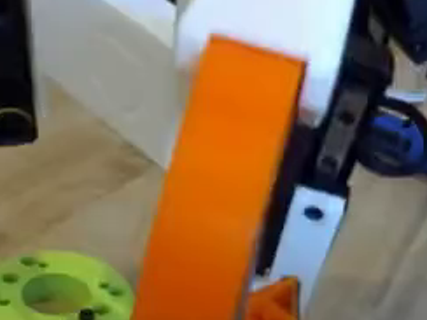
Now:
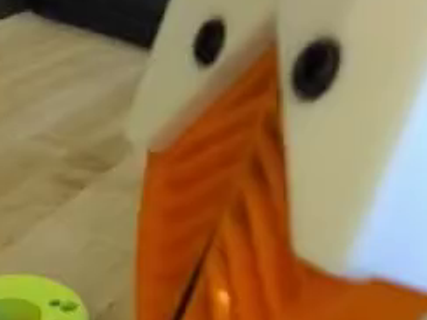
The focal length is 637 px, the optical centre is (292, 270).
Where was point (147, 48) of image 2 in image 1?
hidden
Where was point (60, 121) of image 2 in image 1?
hidden
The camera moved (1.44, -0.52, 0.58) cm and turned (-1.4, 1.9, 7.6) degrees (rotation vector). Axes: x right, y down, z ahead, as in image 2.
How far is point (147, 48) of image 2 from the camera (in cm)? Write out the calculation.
Match in image 1: hidden, so can't triangulate
Depth by eye ≈ 79.8 cm
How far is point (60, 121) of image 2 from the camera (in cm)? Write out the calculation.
Match in image 1: hidden, so can't triangulate
Depth by eye ≈ 61.3 cm
